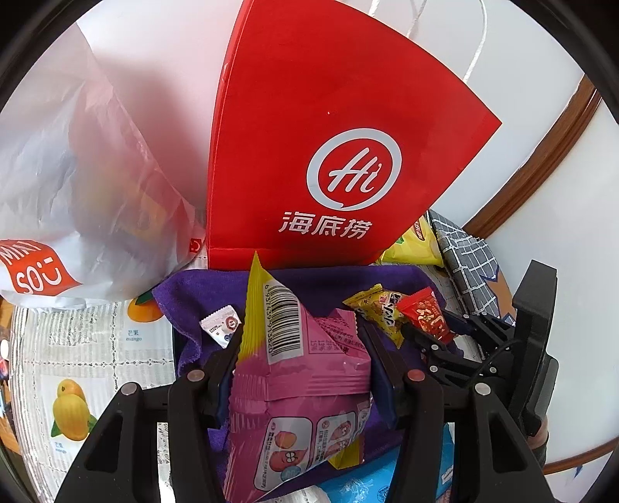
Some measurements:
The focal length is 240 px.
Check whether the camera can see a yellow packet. Yes
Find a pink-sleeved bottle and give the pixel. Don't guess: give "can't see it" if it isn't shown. can't see it
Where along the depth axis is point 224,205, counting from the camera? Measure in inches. It's 6.9 in away.
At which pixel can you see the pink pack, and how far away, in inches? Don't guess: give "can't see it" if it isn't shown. 302,368, 3.2 in
